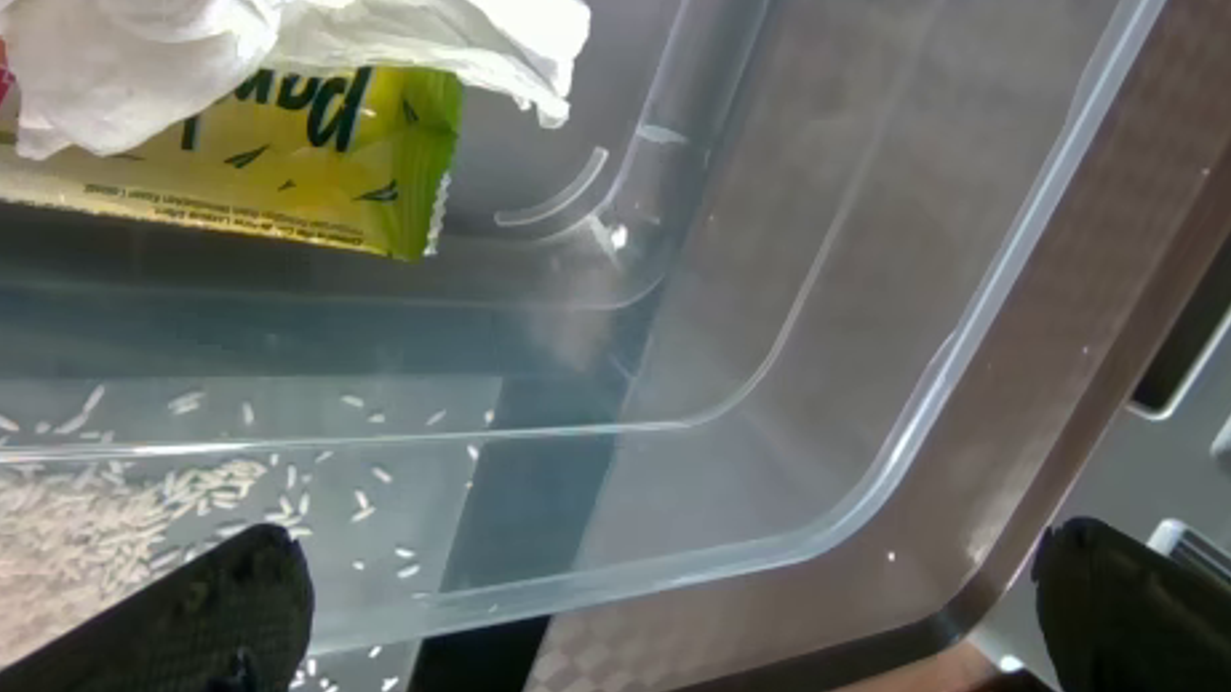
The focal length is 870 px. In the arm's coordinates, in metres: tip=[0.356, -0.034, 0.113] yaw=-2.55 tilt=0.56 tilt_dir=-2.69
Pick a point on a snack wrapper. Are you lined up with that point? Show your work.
Snack wrapper: at (313, 161)
Going straight down, the gripper lands at: (412, 229)
Error right in the picture ≈ -0.014 m
Error up in the picture ≈ 0.014 m
Picture right, in the arm's axes = (cos(yaw), sin(yaw)) = (cos(-2.55), sin(-2.55)) = (-0.830, -0.558)
Picture up, in the arm's axes = (-sin(yaw), cos(yaw)) = (0.558, -0.830)
Move = error right × picture right + error up × picture up = -0.014 × (-0.830, -0.558) + 0.014 × (0.558, -0.830) = (0.019, -0.004) m
New position = tip + move = (0.356, -0.034) + (0.019, -0.004) = (0.375, -0.038) m
Length of the move = √(0.019² + (-0.004)²) = 0.019 m
Lined up (within 0.02 m)? 0.019 < 0.02, so yes
